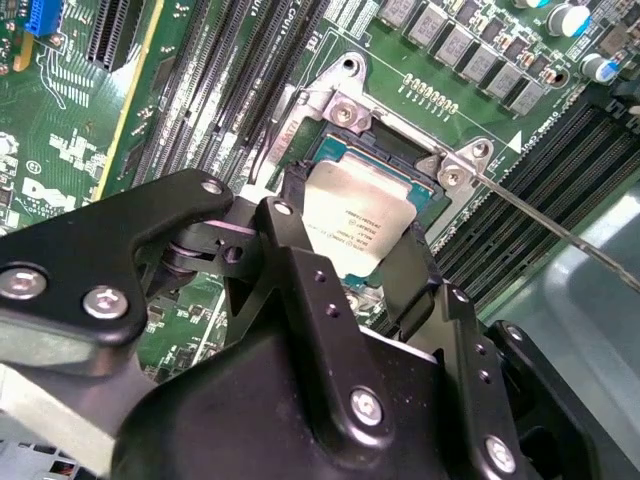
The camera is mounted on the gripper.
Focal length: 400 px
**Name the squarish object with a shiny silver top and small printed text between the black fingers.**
A CPU

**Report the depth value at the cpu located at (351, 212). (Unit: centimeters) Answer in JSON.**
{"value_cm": 14.5}

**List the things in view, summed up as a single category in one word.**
Electronics

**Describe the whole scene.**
A black mechanical gripper with silver screws reaches over a green circuit board, with its fingers around a silver-topped processor near an open metal socket frame. Long black memory slots run along both sides of the socket, and cylindrical capacitors and other small components sit near the top right. A smooth grey surface is visible at the right edge.

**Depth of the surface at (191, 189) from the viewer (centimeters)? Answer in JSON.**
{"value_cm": 9.9}

